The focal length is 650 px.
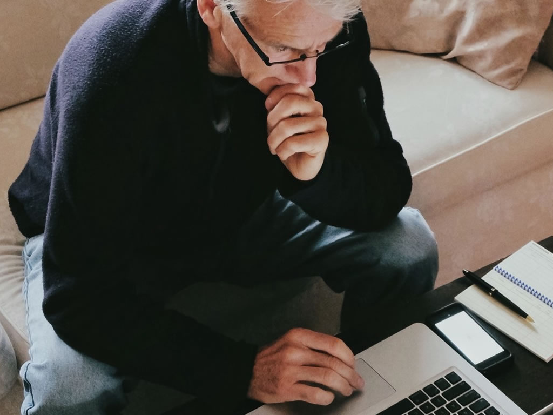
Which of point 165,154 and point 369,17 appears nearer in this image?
point 165,154

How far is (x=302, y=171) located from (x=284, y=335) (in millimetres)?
264

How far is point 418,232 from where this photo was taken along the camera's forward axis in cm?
118

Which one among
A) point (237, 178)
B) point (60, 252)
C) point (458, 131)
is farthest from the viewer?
point (458, 131)

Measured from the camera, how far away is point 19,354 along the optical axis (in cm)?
114

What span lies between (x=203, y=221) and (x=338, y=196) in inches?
9.3

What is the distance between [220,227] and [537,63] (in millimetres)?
995

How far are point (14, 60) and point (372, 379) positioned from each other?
1117mm

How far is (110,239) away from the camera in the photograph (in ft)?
3.04

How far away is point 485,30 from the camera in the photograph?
156 centimetres

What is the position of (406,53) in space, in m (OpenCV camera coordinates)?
(0.35, -0.41, 1.73)

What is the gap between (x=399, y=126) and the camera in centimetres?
148

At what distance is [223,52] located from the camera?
927 mm

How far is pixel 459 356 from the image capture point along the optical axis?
35.7 inches

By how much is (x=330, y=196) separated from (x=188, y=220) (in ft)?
0.80

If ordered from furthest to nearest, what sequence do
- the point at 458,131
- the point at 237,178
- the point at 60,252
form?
the point at 458,131
the point at 237,178
the point at 60,252

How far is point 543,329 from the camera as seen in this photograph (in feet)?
3.11

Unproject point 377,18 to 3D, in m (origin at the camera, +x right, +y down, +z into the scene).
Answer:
(0.27, -0.50, 1.71)

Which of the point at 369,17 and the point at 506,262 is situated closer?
the point at 506,262

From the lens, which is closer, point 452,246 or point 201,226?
point 201,226

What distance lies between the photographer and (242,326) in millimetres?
1307

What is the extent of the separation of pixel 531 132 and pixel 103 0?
1057 mm

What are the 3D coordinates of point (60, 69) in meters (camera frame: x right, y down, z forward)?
(-0.32, -0.20, 0.96)
